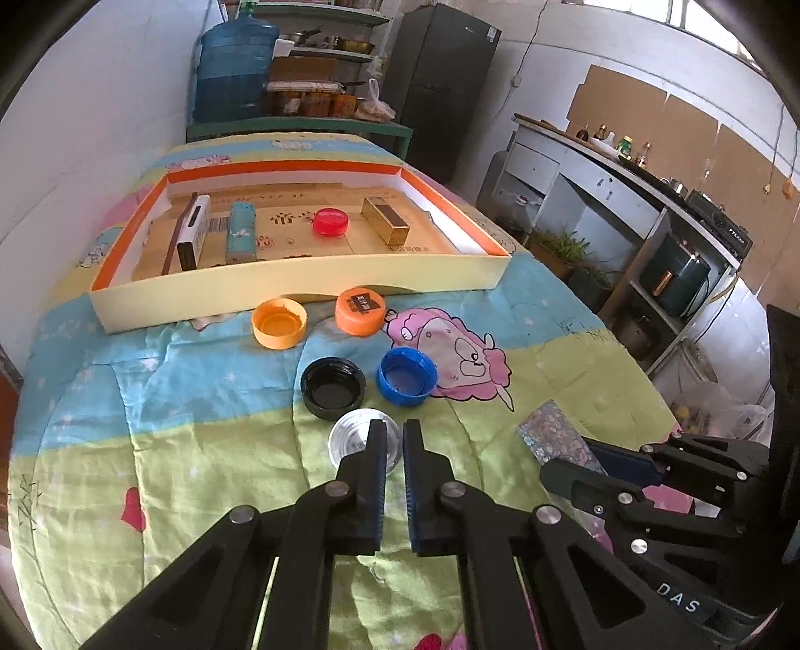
To head to the gold box at pixel (386, 228), should the black cap at pixel (334, 388) move down or up in the image?
up

Which horizontal direction in the frame leads the blue cap at pixel (406, 378) to the white-and-black box at pixel (194, 239)?
left

With the teal box at pixel (241, 234) as the goal, is the required motion of the blue cap at pixel (406, 378) to the left or to the right in the image?
left

The gold box at pixel (386, 228) stays put while the black cap at pixel (334, 388) is moved to it. Is that move closer to the camera or farther from the camera?
farther

Which way must the white-and-black box at pixel (194, 239) move to reach the red cap at pixel (330, 221), left or right?
right

To reach the blue cap at pixel (406, 378), which vertical direction in the picture must the teal box at pixel (241, 234) travel?
down

For reaching the black cap at pixel (334, 388), does the white-and-black box at pixel (194, 239) go up or down in the picture?
down

Against the white-and-black box at pixel (194, 239), is the black cap at pixel (334, 388) positioned right or left in this shot?
right

